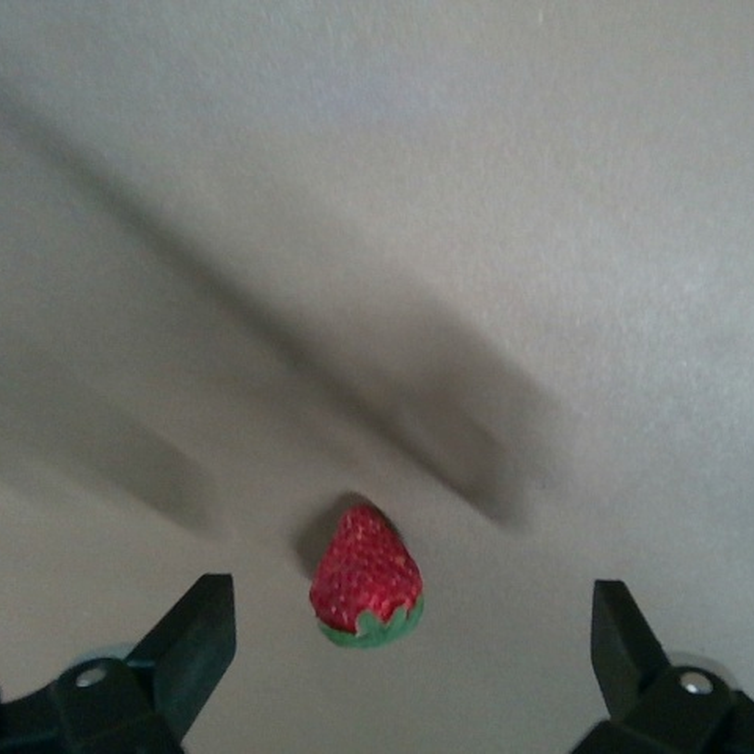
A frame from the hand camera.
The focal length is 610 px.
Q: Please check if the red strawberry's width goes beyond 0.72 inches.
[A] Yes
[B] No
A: A
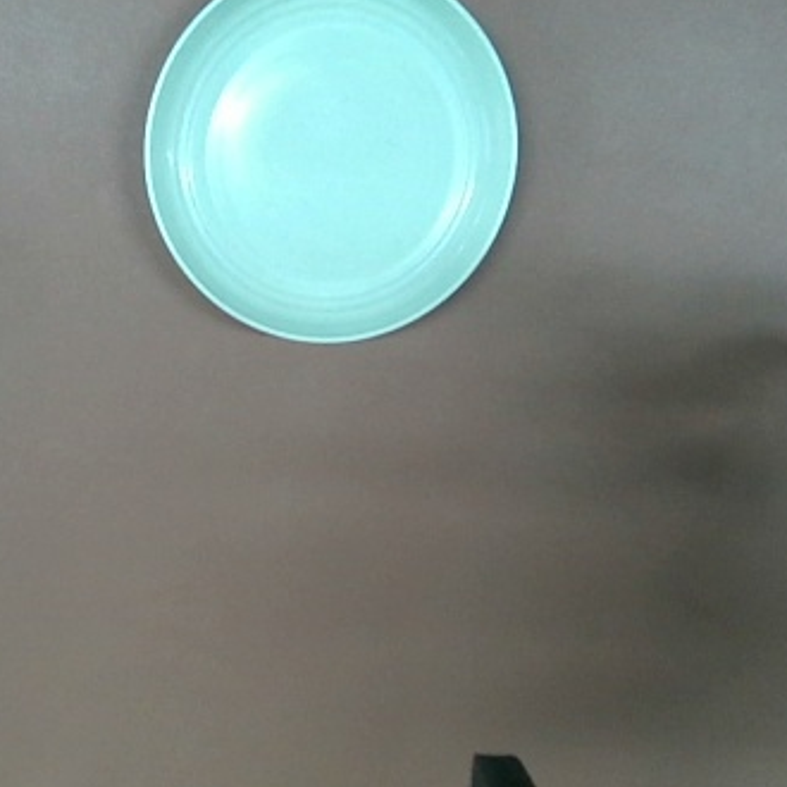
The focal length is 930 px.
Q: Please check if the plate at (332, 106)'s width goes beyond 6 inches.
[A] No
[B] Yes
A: B
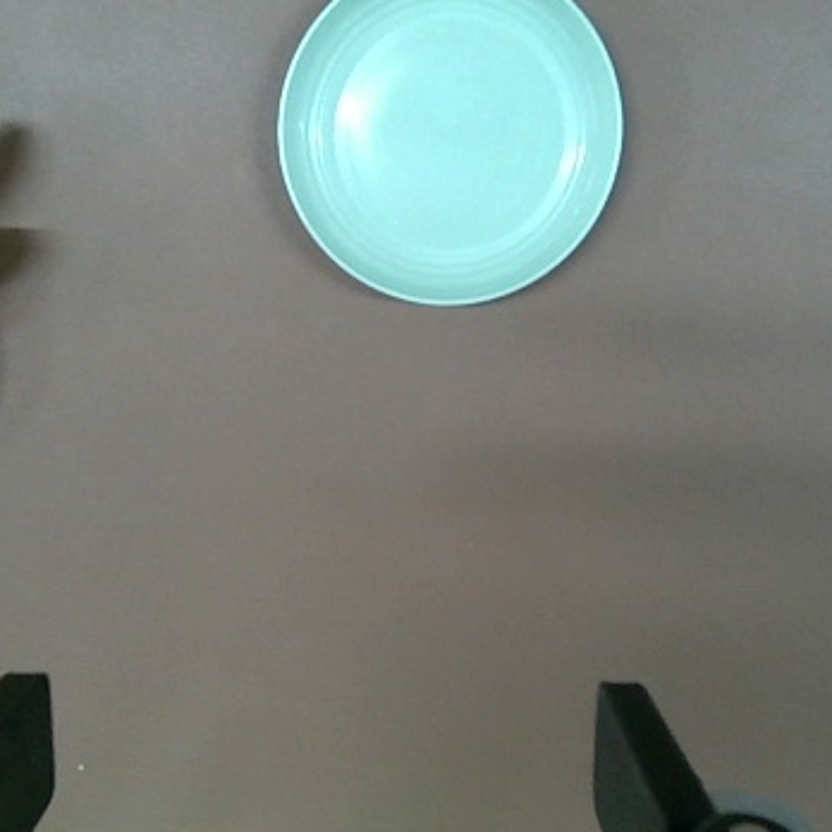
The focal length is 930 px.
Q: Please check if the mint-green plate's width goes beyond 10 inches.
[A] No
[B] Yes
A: A
